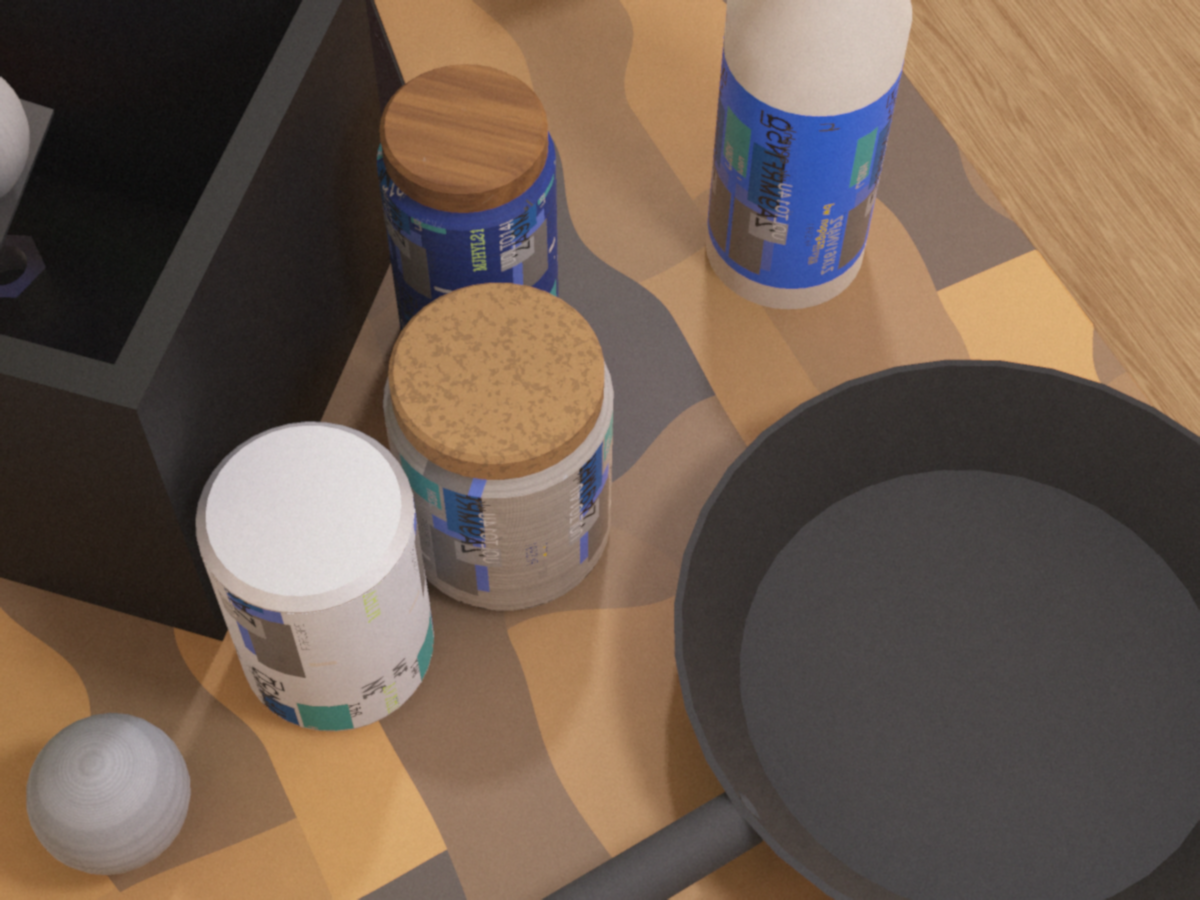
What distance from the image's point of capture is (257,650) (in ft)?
2.24

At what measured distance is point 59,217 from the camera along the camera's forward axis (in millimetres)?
855

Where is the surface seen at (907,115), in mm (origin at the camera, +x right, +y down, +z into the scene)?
(141, -153, 892)

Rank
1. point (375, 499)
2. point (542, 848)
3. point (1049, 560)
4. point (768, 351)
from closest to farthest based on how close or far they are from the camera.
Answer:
point (375, 499)
point (542, 848)
point (1049, 560)
point (768, 351)

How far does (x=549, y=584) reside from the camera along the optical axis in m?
0.74

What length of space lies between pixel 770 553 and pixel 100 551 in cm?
25.6

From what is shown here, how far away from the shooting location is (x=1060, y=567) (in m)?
0.77

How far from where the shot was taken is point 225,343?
26.43 inches

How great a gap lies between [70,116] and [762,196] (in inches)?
11.58

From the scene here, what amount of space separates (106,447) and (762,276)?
0.992 feet

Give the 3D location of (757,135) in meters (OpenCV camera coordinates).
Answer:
(0.061, -0.121, 0.749)

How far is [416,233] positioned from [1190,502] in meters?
0.32

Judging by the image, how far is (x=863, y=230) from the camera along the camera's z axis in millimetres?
814

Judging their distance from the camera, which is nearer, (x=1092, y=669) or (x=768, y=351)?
(x=1092, y=669)

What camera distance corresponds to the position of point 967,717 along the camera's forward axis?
736 millimetres

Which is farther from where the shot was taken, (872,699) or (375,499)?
(872,699)

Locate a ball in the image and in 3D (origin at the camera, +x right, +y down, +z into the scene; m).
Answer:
(108, 794), at (-0.168, 0.118, 0.665)

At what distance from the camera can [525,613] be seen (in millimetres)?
761
